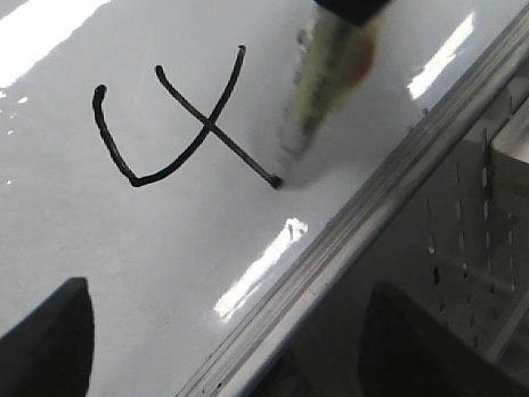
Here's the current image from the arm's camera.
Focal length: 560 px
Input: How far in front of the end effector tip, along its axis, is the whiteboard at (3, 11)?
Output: Only counting the approach direction, the whiteboard at (3, 11) is forward of the fingertip plane by 158 mm.
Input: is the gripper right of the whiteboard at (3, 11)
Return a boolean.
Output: True
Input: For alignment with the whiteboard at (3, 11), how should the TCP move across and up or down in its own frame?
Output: In the gripper frame, pointing the fingers straight at the whiteboard at (3, 11) calls for a shift of 96 mm to the left and 46 mm up.
